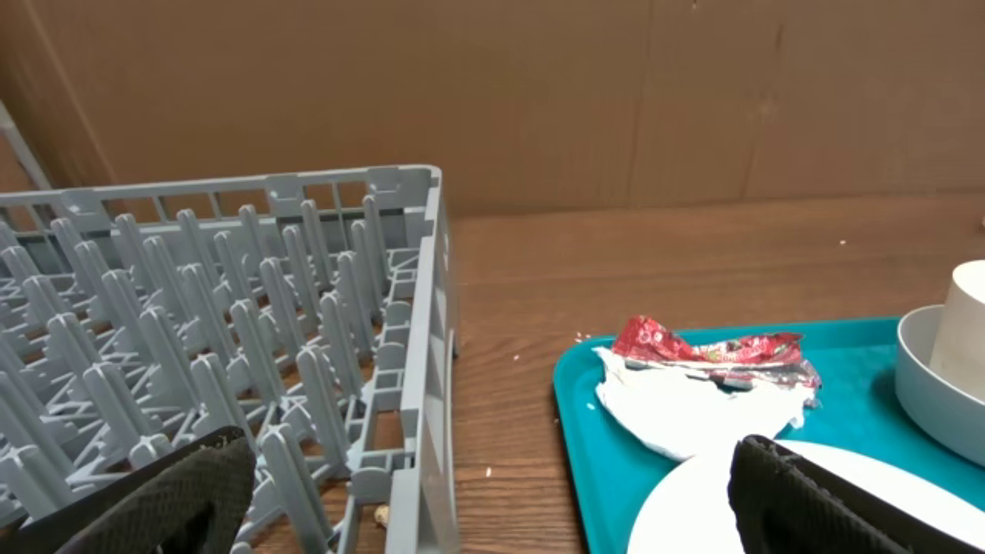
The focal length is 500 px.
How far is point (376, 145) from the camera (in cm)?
58.0
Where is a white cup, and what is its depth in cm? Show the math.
Position in the image: (959, 345)
Opposite edges: (957, 266), (957, 387)
Apparent size = 387 − 266 = 121 px
Real size ≈ 6.8 cm
Depth = focal length × real size / apparent size = 500 × 6.8 / 121 = 28.1 cm
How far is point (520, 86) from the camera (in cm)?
54.7
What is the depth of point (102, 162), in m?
0.59
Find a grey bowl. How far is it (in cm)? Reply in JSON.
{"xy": [945, 410], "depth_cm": 27.2}
